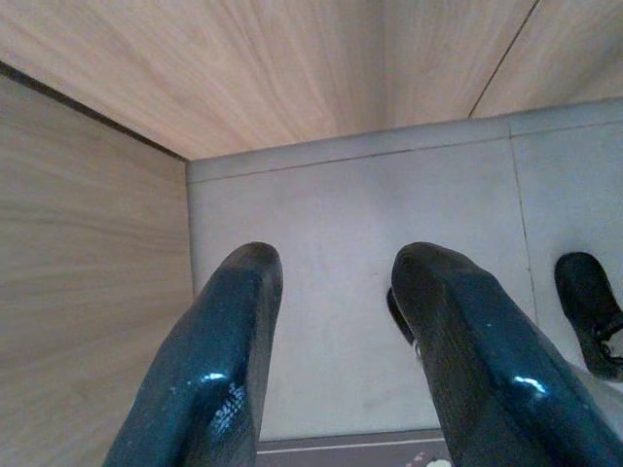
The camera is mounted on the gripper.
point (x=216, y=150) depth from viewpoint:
26.7 in
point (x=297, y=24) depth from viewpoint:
13.7 in
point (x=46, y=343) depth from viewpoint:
15.8 in
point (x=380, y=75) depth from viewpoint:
18.3 in
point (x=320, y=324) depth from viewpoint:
27.3 in
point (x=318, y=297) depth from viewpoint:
27.4 in
